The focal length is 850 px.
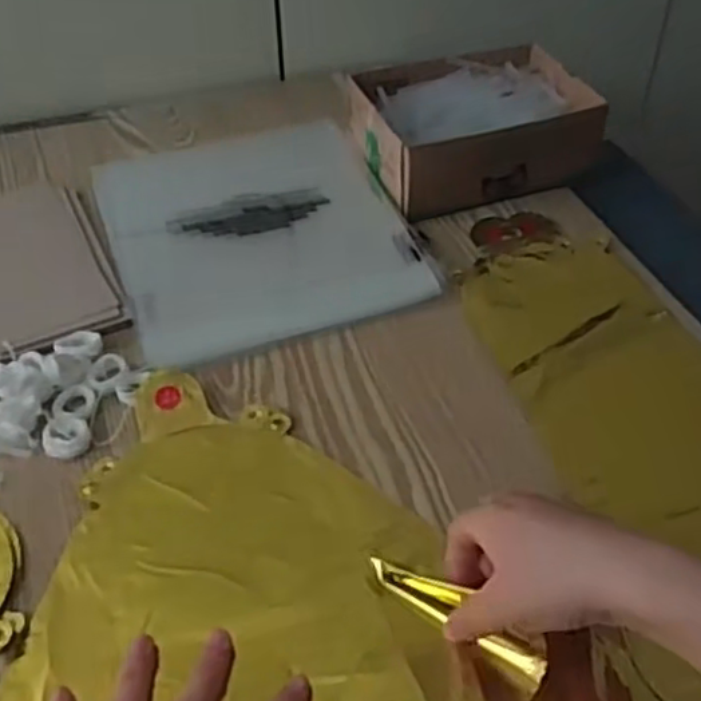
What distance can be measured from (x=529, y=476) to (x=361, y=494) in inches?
3.85

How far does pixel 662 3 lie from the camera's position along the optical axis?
0.900 metres

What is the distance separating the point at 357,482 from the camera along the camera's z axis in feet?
1.660

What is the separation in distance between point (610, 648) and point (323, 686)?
0.480 ft

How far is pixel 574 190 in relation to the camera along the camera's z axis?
0.697 metres

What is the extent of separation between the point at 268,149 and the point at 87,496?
1.115 feet

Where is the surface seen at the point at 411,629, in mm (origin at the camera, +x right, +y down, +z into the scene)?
(31, 139, 441)

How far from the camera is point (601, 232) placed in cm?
65.9

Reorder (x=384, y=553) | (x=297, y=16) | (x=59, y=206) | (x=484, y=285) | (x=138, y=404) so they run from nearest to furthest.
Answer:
(x=384, y=553)
(x=138, y=404)
(x=484, y=285)
(x=59, y=206)
(x=297, y=16)

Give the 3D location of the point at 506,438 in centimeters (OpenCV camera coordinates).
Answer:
(9.6, 5.3, 52.1)

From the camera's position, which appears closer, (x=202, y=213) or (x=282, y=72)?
(x=202, y=213)

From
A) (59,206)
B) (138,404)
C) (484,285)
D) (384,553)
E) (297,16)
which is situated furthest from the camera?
(297,16)

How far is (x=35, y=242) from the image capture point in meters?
0.666

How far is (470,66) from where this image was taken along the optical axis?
72.5cm

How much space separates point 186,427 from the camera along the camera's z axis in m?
0.535

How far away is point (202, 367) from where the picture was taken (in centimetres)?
57.0

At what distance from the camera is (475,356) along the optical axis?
56.9cm

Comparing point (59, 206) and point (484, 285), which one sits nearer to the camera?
point (484, 285)

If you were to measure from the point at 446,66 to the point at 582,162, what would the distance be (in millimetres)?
151

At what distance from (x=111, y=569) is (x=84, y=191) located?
35.0 centimetres

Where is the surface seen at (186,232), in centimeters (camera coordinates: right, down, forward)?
(-12.4, -9.2, 65.6)

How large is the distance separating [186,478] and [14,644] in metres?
0.116

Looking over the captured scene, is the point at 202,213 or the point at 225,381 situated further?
the point at 202,213
